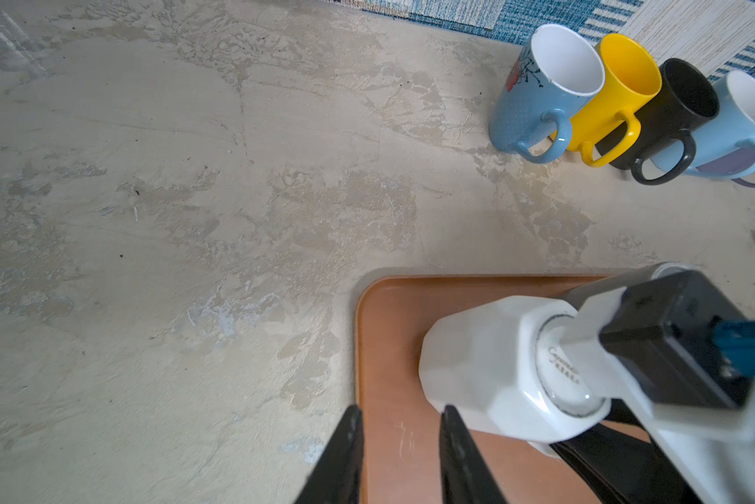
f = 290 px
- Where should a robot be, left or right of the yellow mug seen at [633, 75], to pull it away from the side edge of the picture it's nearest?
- Left.
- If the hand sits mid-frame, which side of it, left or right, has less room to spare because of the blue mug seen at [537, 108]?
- Right.
